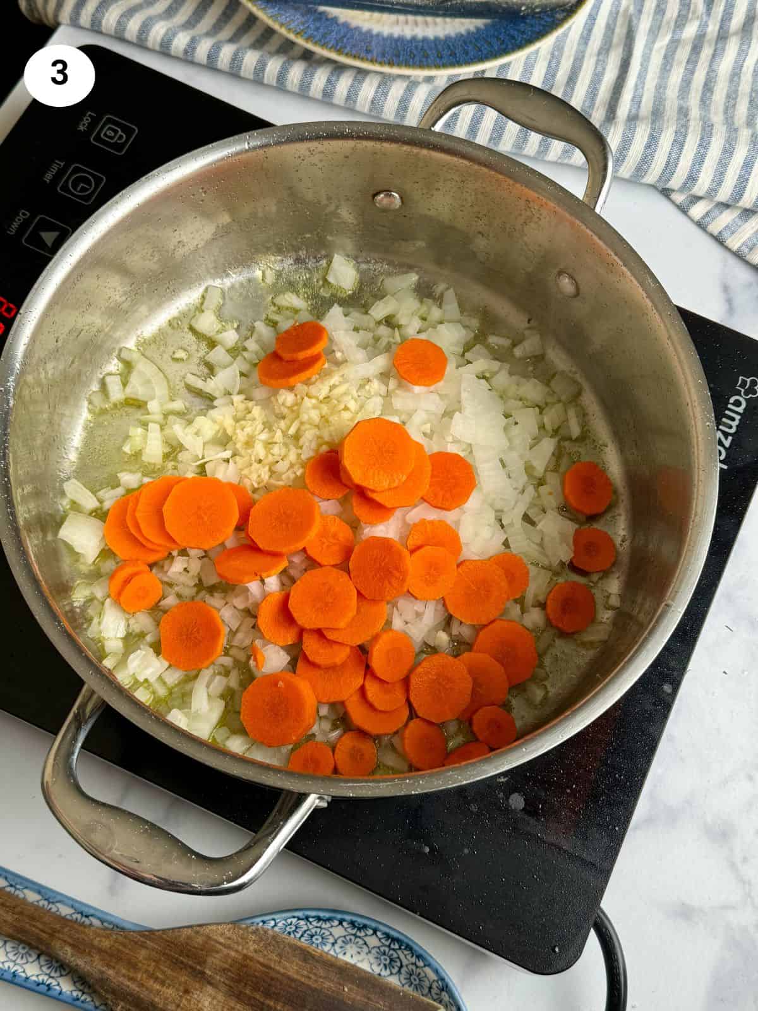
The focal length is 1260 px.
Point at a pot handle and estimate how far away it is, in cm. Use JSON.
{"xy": [146, 836], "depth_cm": 48.0}
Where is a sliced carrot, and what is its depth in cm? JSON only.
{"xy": [278, 709], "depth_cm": 55.7}
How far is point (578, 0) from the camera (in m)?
0.648
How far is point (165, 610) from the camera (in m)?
0.591
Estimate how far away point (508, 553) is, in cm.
59.5
